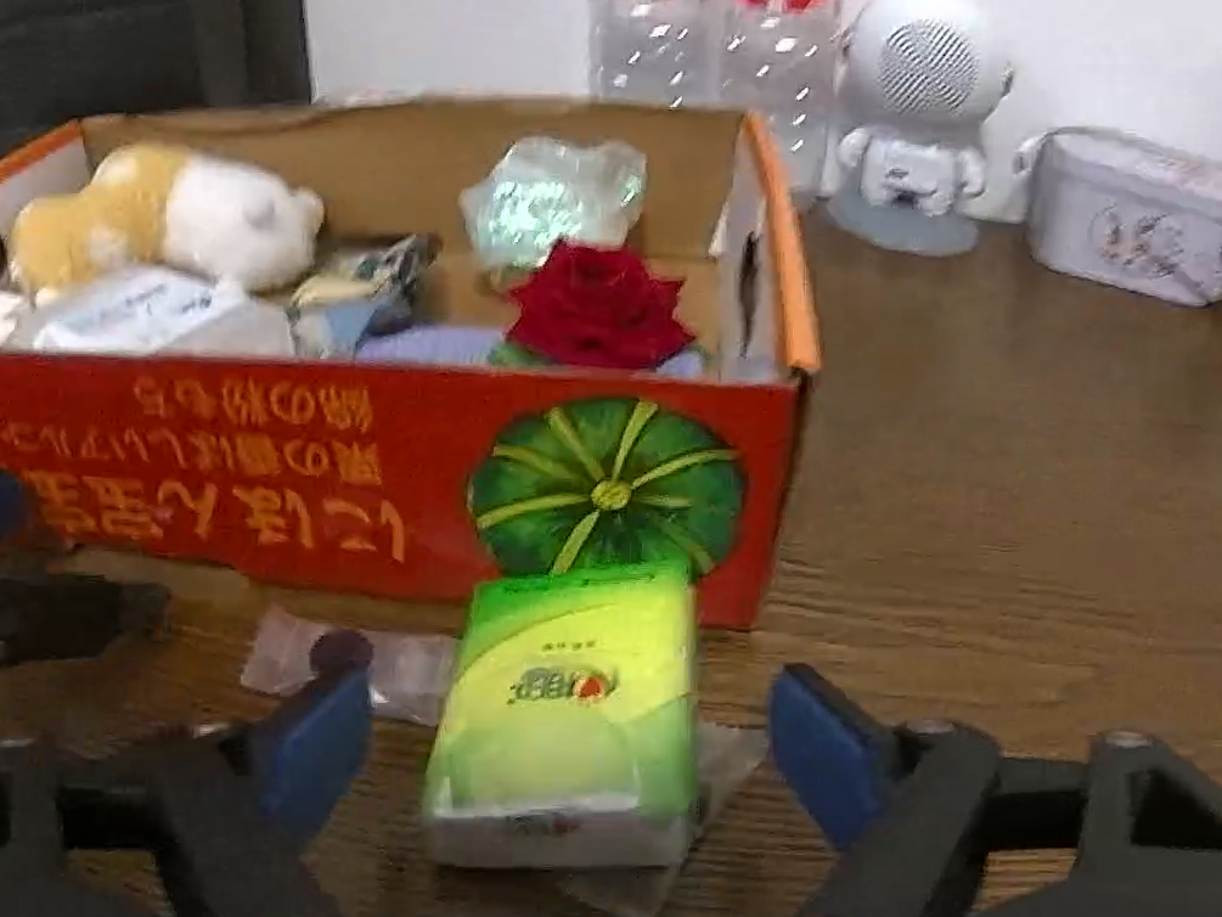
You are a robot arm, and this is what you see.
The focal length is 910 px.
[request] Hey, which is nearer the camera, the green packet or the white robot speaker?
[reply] The green packet
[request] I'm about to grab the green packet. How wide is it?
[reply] 4.7 centimeters
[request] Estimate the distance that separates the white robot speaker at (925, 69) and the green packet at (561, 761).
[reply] 35.8 centimeters
